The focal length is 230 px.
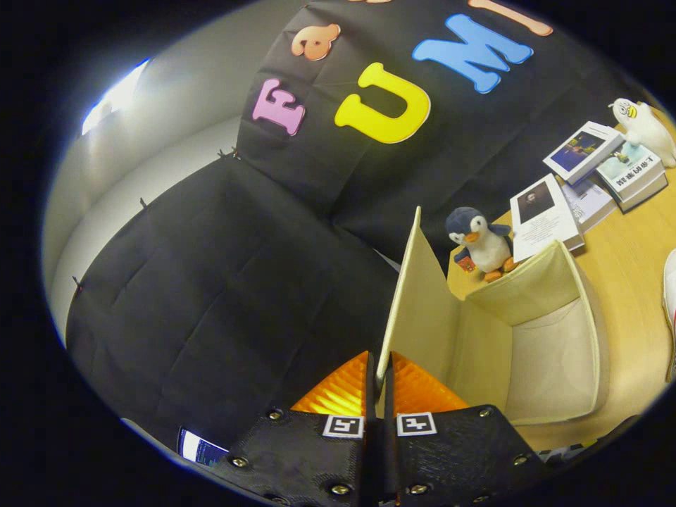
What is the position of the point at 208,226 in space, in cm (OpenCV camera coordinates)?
(-55.4, -13.3, 86.2)

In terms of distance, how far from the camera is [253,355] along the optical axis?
26.86 inches

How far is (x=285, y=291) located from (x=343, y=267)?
281 millimetres

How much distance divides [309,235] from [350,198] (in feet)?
0.848

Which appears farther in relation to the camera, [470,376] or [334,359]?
[334,359]

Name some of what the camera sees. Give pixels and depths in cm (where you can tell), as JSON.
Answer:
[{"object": "white plush duck", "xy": [647, 129]}, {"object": "wooden table", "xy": [632, 260]}, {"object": "cream fabric storage box", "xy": [555, 352], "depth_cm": 20.4}, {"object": "plush penguin", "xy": [482, 243], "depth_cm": 46.8}]

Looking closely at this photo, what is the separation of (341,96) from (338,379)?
92.1 cm

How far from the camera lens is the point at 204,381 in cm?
55.9

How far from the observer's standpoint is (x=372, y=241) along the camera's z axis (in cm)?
111.2

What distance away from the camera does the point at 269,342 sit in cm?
72.9

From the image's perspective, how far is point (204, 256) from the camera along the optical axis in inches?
31.29

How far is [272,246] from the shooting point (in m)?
0.925

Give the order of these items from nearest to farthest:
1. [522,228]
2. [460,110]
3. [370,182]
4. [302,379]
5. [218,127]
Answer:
[522,228] < [460,110] < [302,379] < [370,182] < [218,127]

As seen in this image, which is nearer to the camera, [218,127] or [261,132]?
[261,132]

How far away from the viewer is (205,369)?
58.7 centimetres

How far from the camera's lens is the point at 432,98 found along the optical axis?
0.538 metres

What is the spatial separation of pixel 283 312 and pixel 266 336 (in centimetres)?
12.1

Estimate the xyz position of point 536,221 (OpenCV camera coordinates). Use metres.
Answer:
(0.439, -0.091, 0.373)
